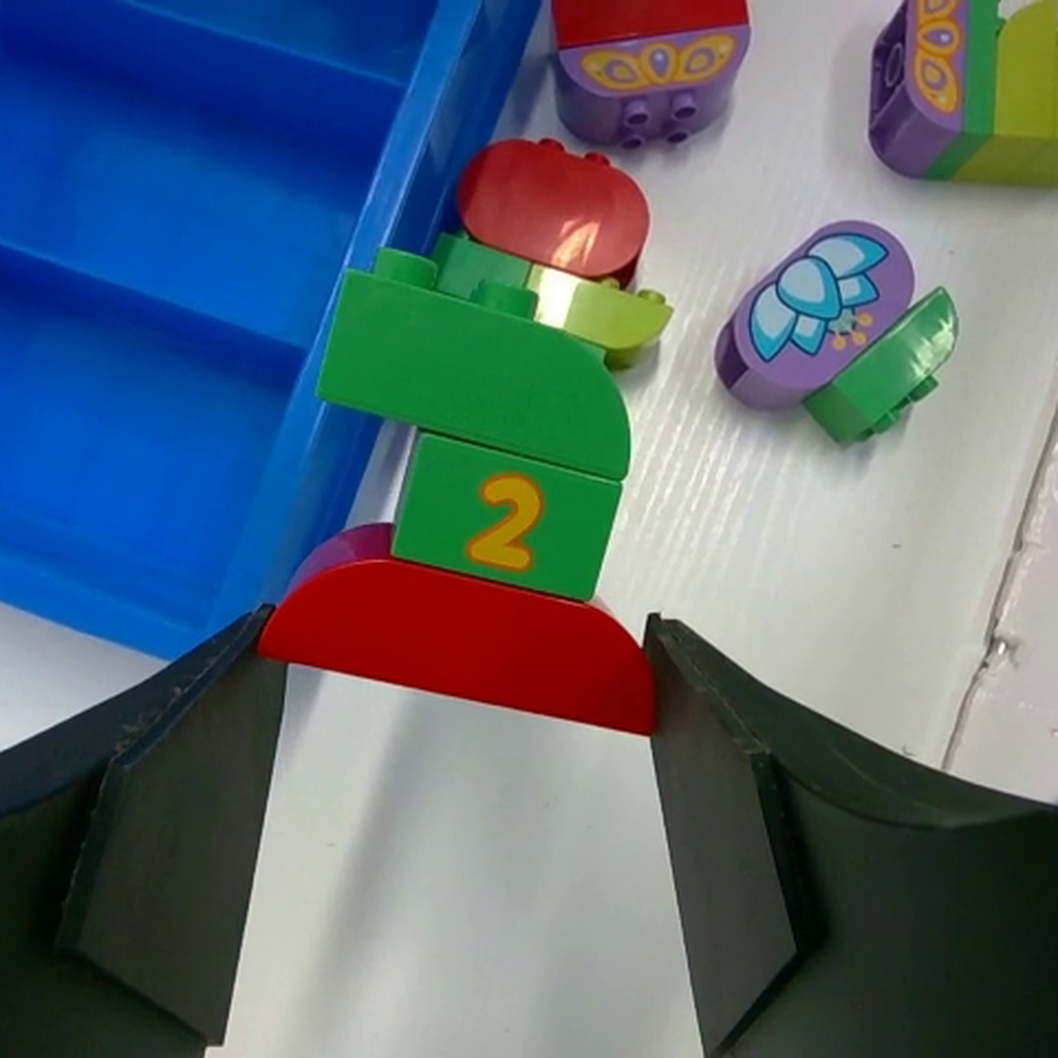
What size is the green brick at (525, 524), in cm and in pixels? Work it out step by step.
Actual size ~ 3.1 cm
Edges: (404, 493), (607, 545)
Apparent size = sqrt((607 - 404)**2 + (545 - 493)**2) = 210 px
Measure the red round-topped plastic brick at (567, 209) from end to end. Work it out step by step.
Actual size ~ 6.2 cm
Edges: (464, 178), (647, 233)
Apparent size = sqrt((647 - 464)**2 + (233 - 178)**2) = 191 px
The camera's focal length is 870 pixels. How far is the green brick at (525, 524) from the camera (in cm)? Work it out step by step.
Depth = focal length * actual size / apparent size = 870 * 3.1 / 210 = 12.8 cm
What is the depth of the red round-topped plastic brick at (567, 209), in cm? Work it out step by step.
Depth = focal length * actual size / apparent size = 870 * 6.2 / 191 = 28.2 cm
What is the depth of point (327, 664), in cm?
13.0
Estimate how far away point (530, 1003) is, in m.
0.285
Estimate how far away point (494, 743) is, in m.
0.293
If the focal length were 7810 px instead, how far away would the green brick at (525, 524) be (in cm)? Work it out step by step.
Depth = focal length * actual size / apparent size = 7810 * 3.1 / 210 = 115.3 cm
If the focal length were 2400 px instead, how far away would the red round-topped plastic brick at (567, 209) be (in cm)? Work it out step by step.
Depth = focal length * actual size / apparent size = 2400 * 6.2 / 191 = 77.9 cm
